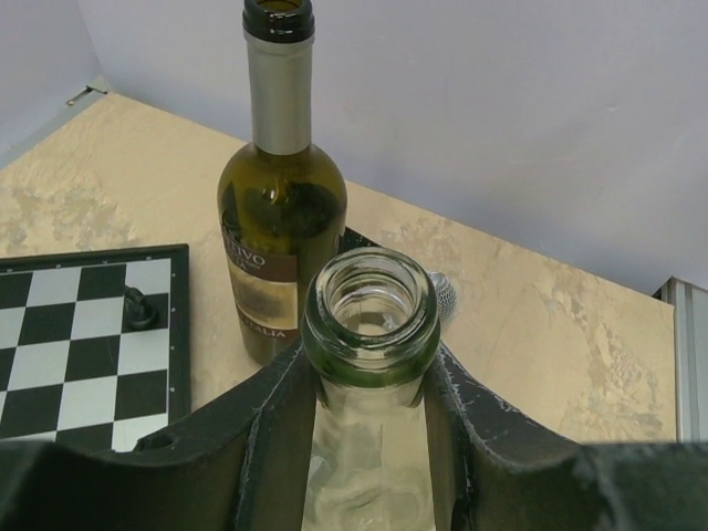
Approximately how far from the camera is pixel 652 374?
17.16 inches

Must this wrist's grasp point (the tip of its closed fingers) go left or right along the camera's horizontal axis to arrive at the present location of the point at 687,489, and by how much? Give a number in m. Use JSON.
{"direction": "right", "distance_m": 0.017}

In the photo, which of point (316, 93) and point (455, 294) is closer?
point (455, 294)

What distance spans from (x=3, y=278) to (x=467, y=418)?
451 mm

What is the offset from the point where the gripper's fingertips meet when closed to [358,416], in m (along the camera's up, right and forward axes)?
(-0.017, -0.004, -0.013)

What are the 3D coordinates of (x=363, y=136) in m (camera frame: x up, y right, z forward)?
(0.143, 0.012, 0.532)

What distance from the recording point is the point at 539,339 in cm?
44.8

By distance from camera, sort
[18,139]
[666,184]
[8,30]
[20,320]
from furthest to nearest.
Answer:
[18,139]
[8,30]
[666,184]
[20,320]

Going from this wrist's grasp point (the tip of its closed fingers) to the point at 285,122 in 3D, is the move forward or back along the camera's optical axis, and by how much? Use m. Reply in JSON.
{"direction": "forward", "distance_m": 0.077}

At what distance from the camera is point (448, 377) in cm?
10.5

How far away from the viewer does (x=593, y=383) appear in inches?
16.73

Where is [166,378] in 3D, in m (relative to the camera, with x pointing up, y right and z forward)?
(-0.086, -0.142, 0.374)

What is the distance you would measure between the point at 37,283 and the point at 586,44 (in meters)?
0.491

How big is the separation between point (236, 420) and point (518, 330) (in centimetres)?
41.1

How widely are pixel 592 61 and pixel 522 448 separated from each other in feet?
1.330

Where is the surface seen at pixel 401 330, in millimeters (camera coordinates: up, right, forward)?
(-15, 11, 112)

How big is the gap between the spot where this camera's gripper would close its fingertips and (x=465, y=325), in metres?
0.320

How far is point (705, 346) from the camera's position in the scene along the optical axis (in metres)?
0.455

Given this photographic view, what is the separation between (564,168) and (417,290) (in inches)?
16.02

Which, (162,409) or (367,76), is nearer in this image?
(162,409)

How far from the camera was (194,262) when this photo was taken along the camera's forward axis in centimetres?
46.4

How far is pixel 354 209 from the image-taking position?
52.4 cm

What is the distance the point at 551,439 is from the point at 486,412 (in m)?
0.016

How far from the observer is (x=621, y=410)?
0.411 metres

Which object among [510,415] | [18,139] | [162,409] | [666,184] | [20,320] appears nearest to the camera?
[510,415]

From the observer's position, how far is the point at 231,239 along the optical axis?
10.69 inches
